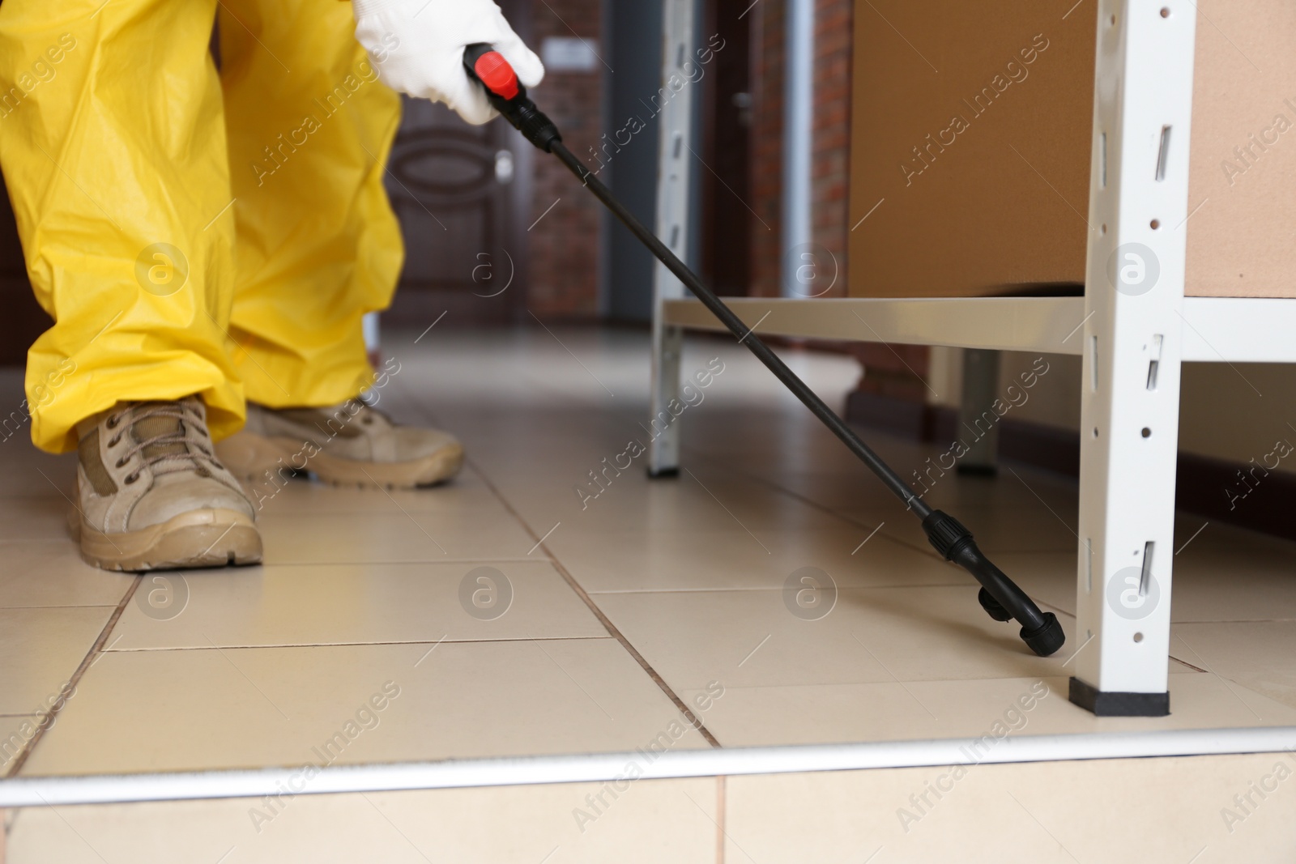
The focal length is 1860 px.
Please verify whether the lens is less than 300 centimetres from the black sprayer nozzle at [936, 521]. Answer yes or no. yes
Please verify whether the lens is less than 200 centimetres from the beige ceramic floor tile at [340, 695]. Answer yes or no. yes
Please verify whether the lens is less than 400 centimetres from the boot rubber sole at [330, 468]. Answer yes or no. yes
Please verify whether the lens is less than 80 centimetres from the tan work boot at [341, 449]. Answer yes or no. no
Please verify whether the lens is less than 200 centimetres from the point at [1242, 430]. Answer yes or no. yes
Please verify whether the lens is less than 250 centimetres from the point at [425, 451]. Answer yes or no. yes
